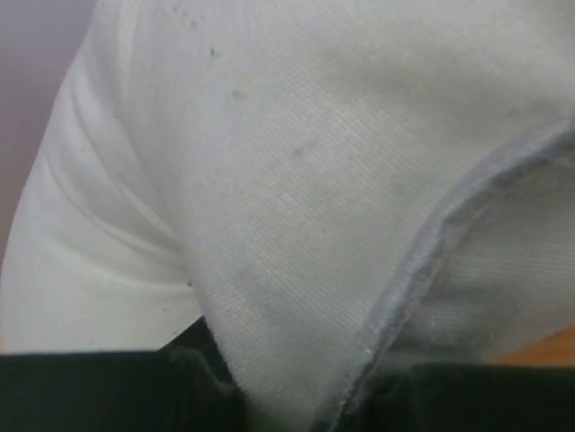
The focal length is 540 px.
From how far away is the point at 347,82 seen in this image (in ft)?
0.239

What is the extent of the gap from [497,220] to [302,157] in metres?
0.028

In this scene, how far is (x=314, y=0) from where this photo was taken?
7.4 centimetres

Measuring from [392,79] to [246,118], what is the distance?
0.022m

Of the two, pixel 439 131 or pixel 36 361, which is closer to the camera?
pixel 36 361

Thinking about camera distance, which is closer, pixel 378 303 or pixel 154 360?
pixel 154 360

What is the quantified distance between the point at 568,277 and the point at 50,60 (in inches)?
17.96

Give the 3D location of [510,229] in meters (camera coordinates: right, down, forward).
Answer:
(0.030, 0.002, 0.072)

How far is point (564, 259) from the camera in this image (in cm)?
7.6

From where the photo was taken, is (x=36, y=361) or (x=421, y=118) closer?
(x=36, y=361)

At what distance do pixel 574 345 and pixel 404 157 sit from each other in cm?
66.2

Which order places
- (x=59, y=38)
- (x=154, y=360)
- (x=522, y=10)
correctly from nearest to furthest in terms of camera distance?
(x=154, y=360) < (x=522, y=10) < (x=59, y=38)

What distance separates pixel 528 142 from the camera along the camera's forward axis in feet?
0.219

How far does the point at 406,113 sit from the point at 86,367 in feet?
0.170

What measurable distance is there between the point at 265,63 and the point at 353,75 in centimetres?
1.3

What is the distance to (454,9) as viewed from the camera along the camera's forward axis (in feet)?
0.224

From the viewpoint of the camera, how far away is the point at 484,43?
6.7 centimetres

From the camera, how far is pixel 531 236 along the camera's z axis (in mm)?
73

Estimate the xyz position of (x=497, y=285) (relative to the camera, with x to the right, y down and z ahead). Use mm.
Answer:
(29, 10, 75)

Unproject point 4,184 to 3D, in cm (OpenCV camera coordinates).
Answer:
(-27.5, -3.1, 53.6)

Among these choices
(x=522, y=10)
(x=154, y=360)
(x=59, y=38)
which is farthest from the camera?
(x=59, y=38)

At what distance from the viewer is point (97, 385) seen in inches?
1.32

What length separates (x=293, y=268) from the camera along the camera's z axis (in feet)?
0.246
